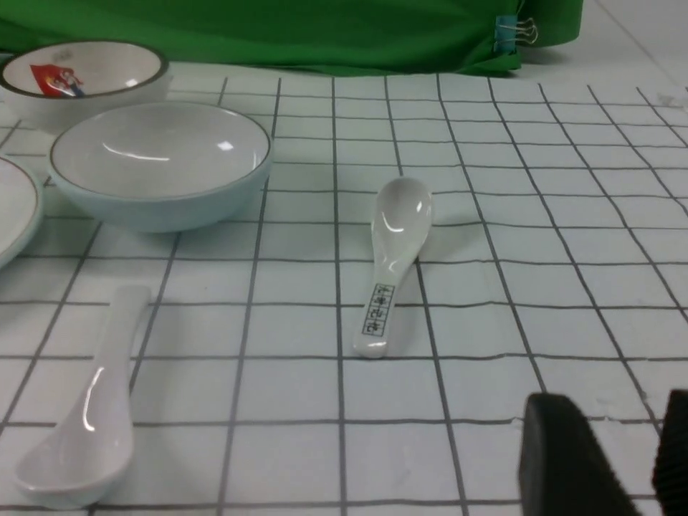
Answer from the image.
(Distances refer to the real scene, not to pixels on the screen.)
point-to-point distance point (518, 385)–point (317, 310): 11.1 centimetres
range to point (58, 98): 42.4 centimetres
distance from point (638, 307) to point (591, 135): 21.9 centimetres
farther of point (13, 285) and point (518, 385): point (13, 285)
